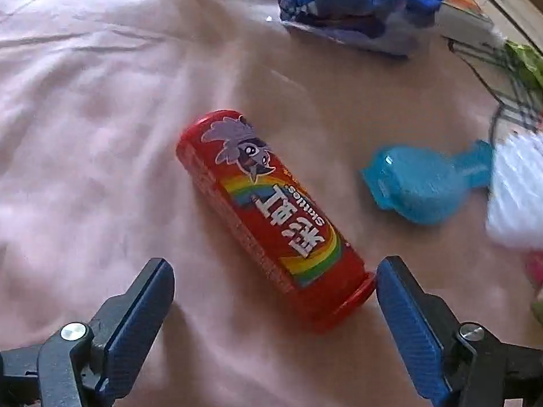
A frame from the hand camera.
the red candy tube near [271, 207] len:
4 inches.
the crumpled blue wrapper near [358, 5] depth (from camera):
7 inches.
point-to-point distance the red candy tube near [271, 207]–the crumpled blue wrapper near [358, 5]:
5 inches.
